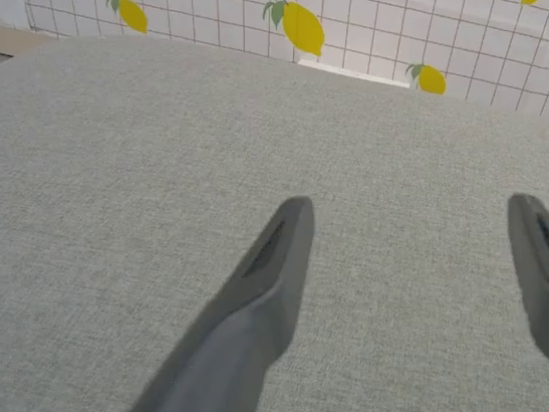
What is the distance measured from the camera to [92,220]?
0.27m

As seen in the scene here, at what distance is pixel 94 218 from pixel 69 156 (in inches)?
2.43

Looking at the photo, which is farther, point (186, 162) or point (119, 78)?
point (119, 78)

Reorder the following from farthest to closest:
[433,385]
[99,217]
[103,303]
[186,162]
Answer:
[186,162] → [99,217] → [103,303] → [433,385]

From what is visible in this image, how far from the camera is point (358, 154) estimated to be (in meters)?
0.32

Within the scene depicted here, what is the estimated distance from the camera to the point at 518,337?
0.685ft

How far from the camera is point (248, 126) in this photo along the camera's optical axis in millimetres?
346

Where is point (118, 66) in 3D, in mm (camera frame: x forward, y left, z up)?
(422, 121, 111)

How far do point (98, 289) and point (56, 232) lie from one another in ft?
0.15

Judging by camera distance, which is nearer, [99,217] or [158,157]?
[99,217]

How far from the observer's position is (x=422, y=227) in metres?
0.26

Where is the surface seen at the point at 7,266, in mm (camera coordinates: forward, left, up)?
(250, 116, -26)

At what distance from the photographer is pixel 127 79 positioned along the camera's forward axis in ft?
1.32

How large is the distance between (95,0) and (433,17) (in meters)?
0.65

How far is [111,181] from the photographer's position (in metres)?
0.30

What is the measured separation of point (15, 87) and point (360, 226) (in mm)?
269

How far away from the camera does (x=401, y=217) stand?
271mm

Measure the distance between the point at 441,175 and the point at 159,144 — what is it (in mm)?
177

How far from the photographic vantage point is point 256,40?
96.4 centimetres

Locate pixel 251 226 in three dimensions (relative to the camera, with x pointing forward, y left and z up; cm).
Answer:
(26.7, 1.1, -1.0)

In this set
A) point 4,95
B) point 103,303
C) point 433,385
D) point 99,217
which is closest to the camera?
point 433,385

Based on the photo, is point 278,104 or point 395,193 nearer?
point 395,193

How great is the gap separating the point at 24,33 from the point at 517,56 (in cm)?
99.8
